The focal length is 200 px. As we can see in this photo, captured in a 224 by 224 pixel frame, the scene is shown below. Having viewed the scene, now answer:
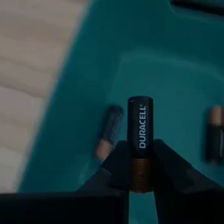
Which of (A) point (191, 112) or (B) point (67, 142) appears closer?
(B) point (67, 142)

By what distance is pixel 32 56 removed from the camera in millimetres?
214

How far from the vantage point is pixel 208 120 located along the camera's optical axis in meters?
0.180

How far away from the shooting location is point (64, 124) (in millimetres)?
137

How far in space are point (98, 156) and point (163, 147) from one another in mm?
92

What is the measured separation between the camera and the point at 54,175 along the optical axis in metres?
0.136

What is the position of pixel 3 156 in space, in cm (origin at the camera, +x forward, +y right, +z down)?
(19.3, -10.2, 4.2)

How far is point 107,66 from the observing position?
18.5cm

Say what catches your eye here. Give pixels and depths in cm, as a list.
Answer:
- black-and-copper Duracell battery (140, 146): 9.4 cm

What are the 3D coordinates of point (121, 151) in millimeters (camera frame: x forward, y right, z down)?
(89, 4, 17)

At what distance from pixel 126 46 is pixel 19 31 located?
121 mm

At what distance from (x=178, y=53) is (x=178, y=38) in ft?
0.063

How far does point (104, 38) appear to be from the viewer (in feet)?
0.527

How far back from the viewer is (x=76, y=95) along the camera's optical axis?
0.475 ft

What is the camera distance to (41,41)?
0.714 feet

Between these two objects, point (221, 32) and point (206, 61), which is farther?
point (206, 61)

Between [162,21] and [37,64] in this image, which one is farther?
[37,64]

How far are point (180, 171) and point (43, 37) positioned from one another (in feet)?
0.672
